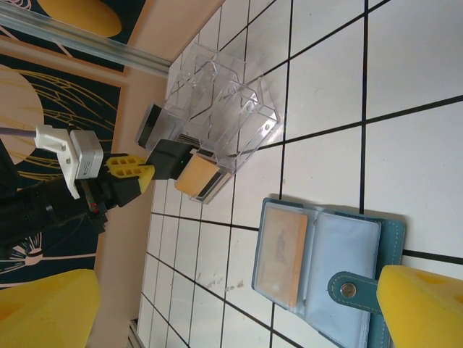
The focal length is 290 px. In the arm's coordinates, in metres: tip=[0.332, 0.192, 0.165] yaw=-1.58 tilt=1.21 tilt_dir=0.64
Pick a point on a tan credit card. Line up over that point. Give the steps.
Tan credit card: at (285, 228)
Spot straight below the gripper: (458, 282)
Offset right in the picture ≈ -0.129 m
Offset up in the picture ≈ 0.055 m
Picture right, in the arm's axes = (cos(yaw), sin(yaw)) = (cos(-1.58), sin(-1.58)) = (-0.009, -1.000)
Picture up, in the arm's axes = (-sin(yaw), cos(yaw)) = (1.000, -0.009)
Move = offset right × picture right + offset up × picture up = -0.129 × (-0.009, -1.000) + 0.055 × (1.000, -0.009) = (0.056, 0.129) m
Goal = tip + move = (0.332, 0.192) + (0.056, 0.129) = (0.388, 0.321) m
Length of the move = √(0.056² + 0.129²) = 0.141 m
Lined up already (within 0.02 m)? 0.141 ≥ 0.02, so no
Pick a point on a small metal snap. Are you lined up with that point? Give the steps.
Small metal snap: at (348, 289)
Spot straight below the gripper: (458, 282)
Offset right in the picture ≈ -0.050 m
Offset up in the picture ≈ -0.002 m
Picture right, in the arm's axes = (cos(yaw), sin(yaw)) = (cos(-1.58), sin(-1.58)) = (-0.009, -1.000)
Picture up, in the arm's axes = (-sin(yaw), cos(yaw)) = (1.000, -0.009)
Move = offset right × picture right + offset up × picture up = -0.050 × (-0.009, -1.000) + (-0.002) × (1.000, -0.009) = (-0.002, 0.050) m
Goal = tip + move = (0.332, 0.192) + (-0.002, 0.050) = (0.330, 0.242) m
Length of the move = √((-0.002)² + 0.050²) = 0.050 m
Lined up (within 0.02 m)? 0.050 ≥ 0.02, so no
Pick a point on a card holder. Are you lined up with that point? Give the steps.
Card holder: at (352, 246)
Spot straight below the gripper: (458, 282)
Offset right in the picture ≈ -0.058 m
Offset up in the picture ≈ 0.028 m
Picture right, in the arm's axes = (cos(yaw), sin(yaw)) = (cos(-1.58), sin(-1.58)) = (-0.009, -1.000)
Picture up, in the arm's axes = (-sin(yaw), cos(yaw)) = (1.000, -0.009)
Move = offset right × picture right + offset up × picture up = -0.058 × (-0.009, -1.000) + 0.028 × (1.000, -0.009) = (0.029, 0.058) m
Goal = tip + move = (0.332, 0.192) + (0.029, 0.058) = (0.361, 0.250) m
Length of the move = √(0.029² + 0.058²) = 0.065 m
Lined up (within 0.02 m)? 0.065 ≥ 0.02, so no
